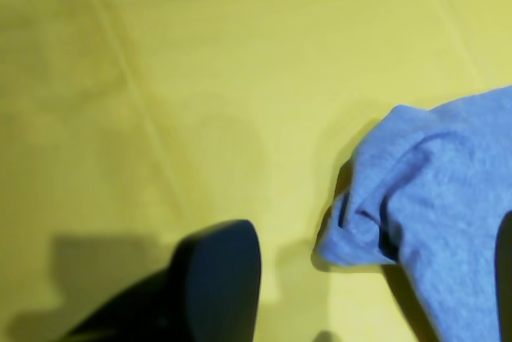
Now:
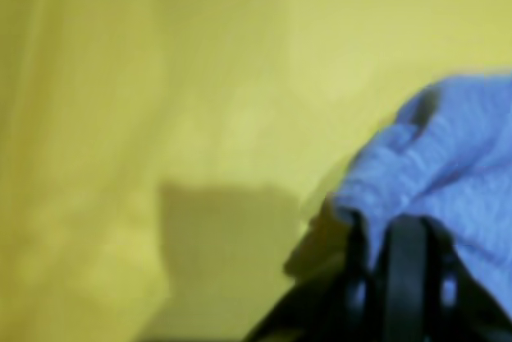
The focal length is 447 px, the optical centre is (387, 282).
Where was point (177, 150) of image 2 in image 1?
[258, 195]
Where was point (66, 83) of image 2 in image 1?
[189, 182]
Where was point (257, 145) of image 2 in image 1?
[294, 179]
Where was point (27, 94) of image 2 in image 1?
[174, 194]
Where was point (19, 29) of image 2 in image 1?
[152, 162]
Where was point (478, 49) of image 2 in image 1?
[378, 87]
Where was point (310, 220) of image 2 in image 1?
[335, 206]
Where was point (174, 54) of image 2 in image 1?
[232, 147]
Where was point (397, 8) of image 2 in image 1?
[329, 80]
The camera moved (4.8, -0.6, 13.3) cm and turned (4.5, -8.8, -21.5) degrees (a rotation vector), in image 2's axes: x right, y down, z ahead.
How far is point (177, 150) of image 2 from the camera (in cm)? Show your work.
Match in image 1: (258, 195)
Lens distortion: small
Without the rotation = (258, 195) rotated by (-4.5, 8.8, 21.5) degrees = (362, 205)
Disparity in x = 362 − 177 = 185 px
Pixels from centre = 362 − 387 = -25 px
Depth = (focal length × move right − pixels from centre × move ahead) ÷ disparity = (447 × 4.8 − (-25) × 13.3) ÷ 185 = (2145.6 − (-332.5)) ÷ 185 = 2478.1 ÷ 185 = 13.4 cm
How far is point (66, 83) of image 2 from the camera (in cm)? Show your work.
Match in image 1: (189, 182)
Lens distortion: small
Without the rotation = (189, 182) rotated by (-4.5, 8.8, 21.5) degrees = (308, 173)
Disparity in x = 308 − 66 = 242 px
Pixels from centre = 308 − 387 = -79 px
Depth = (focal length × move right − pixels from centre × move ahead) ÷ disparity = (447 × 4.8 − (-79) × 13.3) ÷ 242 = (2145.6 − (-1050.7)) ÷ 242 = 3196.3 ÷ 242 = 13.2 cm
